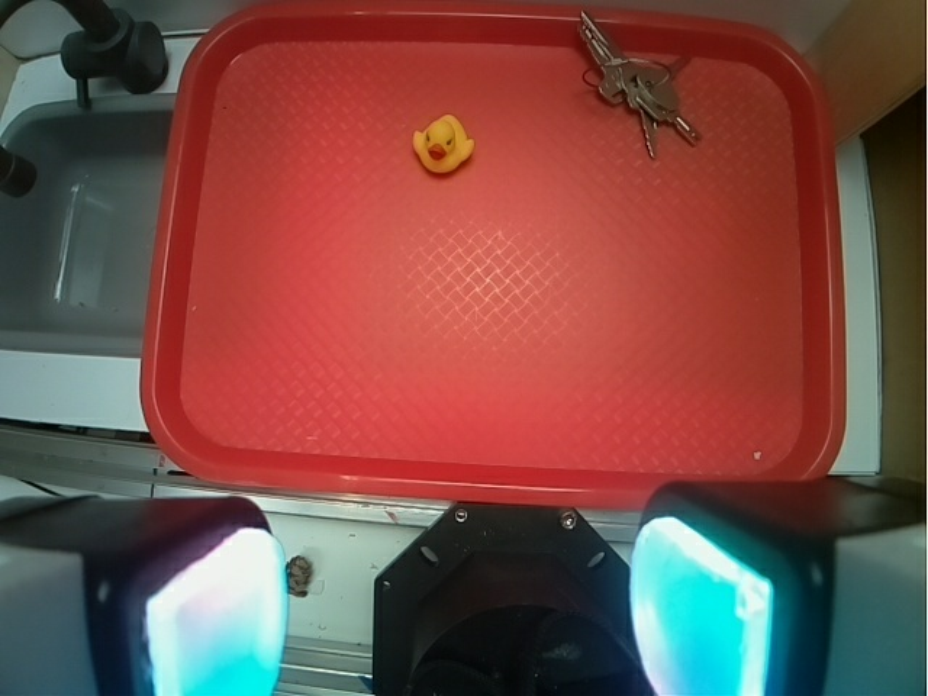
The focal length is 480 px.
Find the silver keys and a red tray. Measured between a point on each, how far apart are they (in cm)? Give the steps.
Silver keys: at (635, 86), depth ≈ 28.4 cm
Red tray: at (479, 470), depth ≈ 26.7 cm
Offset across the image ≈ 25.0 cm
Depth offset = 28.4 - 26.7 = 1.7 cm
Total distance = √(offset across the image² + depth offset²) = √(25.0² + 1.7²) = 25.1 cm
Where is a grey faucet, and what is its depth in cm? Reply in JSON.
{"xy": [100, 44], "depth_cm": 27.0}
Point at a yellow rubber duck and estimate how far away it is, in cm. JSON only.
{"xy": [442, 147], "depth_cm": 27.4}
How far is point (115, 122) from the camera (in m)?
0.308
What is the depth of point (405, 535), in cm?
27.4
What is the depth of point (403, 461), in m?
0.273
